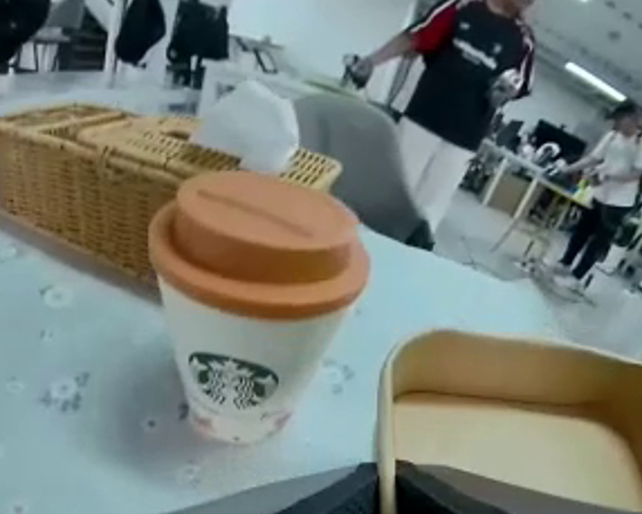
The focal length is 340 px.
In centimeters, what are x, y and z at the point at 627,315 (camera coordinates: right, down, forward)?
(273.9, 46.7, 229.8)

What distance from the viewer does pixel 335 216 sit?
0.412ft

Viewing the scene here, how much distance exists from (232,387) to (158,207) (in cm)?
13.6

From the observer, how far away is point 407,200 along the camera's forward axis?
0.713 m

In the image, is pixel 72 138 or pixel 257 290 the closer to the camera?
pixel 257 290

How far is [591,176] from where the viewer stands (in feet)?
6.810

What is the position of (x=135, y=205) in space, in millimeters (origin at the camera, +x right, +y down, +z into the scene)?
(-122, -35, 217)

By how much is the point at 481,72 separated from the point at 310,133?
3.470 feet

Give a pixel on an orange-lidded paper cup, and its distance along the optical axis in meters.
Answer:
(257, 304), 0.100 meters

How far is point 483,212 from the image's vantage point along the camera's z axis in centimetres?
362.0

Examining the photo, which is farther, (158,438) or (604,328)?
(604,328)

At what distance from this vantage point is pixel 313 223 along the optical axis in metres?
0.116

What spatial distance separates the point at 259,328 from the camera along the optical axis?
106 mm

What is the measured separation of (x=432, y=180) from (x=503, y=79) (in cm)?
57.6

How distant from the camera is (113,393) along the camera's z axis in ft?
0.537

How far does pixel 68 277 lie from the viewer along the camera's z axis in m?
0.226

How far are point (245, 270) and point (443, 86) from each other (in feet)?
5.394

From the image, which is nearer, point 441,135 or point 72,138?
point 72,138
